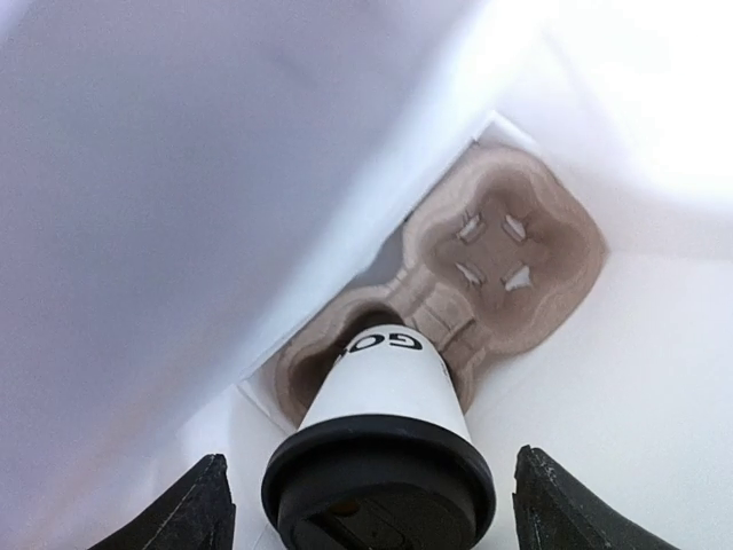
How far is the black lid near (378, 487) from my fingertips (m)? 0.004 m.
